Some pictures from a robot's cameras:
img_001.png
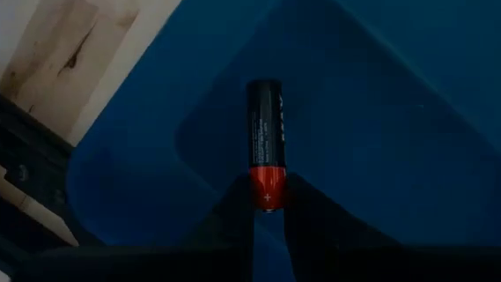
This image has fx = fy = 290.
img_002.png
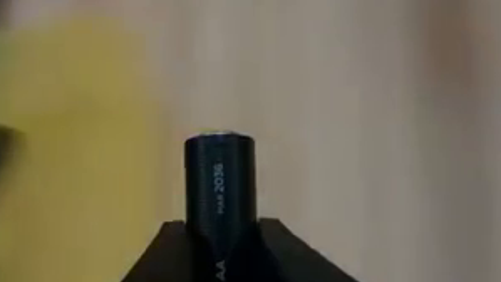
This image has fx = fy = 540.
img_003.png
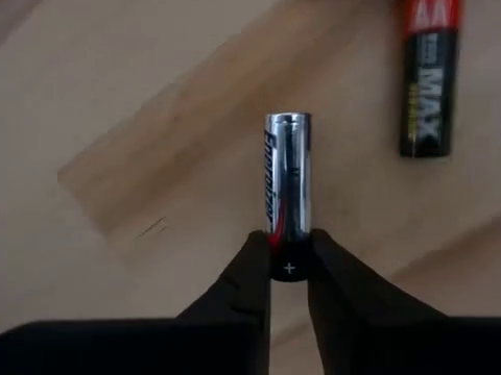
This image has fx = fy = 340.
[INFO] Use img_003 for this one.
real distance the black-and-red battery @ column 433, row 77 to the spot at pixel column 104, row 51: 10.2 cm
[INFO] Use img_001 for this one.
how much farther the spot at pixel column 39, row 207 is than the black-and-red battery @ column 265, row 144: 5.1 cm
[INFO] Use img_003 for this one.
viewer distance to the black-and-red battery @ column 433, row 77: 9.3 cm
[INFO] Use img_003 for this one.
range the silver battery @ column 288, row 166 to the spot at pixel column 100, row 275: 8.2 cm
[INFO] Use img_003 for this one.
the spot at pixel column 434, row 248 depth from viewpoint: 11.4 cm
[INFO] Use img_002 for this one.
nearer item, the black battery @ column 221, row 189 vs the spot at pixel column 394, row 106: The black battery @ column 221, row 189
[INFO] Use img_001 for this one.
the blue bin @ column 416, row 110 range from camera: 14.4 cm
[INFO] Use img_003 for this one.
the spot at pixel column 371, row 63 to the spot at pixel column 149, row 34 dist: 7.2 cm
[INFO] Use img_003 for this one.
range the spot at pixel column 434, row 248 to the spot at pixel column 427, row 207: 1.5 cm
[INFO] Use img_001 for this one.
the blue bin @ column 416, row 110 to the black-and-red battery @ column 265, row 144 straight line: 8.9 cm
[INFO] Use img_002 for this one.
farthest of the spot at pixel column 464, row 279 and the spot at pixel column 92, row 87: The spot at pixel column 92, row 87
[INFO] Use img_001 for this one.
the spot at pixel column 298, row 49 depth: 13.9 cm
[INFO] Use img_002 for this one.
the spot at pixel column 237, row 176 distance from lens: 10.3 cm
